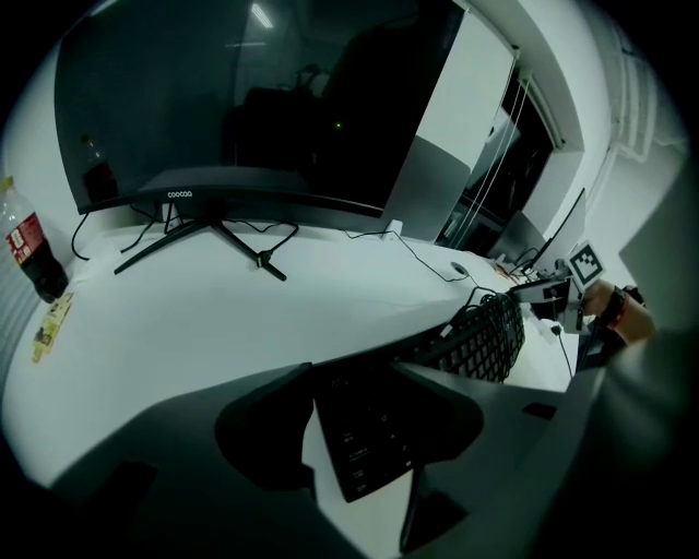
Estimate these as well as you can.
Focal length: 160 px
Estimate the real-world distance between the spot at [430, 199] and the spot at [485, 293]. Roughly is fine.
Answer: 29 centimeters
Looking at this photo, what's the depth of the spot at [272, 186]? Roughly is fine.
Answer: 19 centimeters
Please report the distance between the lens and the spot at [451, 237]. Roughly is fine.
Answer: 90 centimeters
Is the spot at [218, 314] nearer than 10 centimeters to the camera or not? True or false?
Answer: false
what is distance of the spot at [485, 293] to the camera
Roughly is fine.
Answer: 38 centimeters
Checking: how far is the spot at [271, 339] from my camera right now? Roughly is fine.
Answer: 17 centimeters
